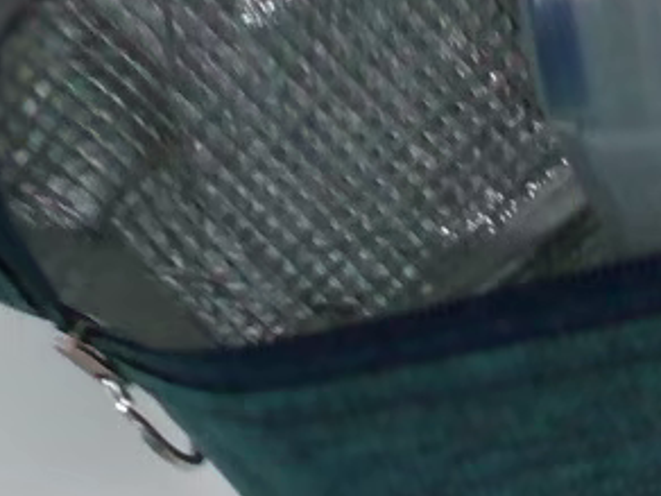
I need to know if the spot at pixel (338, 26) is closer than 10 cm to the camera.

nope

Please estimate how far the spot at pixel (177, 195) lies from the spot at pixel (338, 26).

5.0 cm

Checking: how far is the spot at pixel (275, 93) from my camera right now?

29.4 cm

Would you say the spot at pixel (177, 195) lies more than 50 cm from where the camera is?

nope

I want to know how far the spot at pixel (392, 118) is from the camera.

29.7 cm

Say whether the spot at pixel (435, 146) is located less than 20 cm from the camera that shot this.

nope

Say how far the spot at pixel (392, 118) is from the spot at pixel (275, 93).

2.6 cm

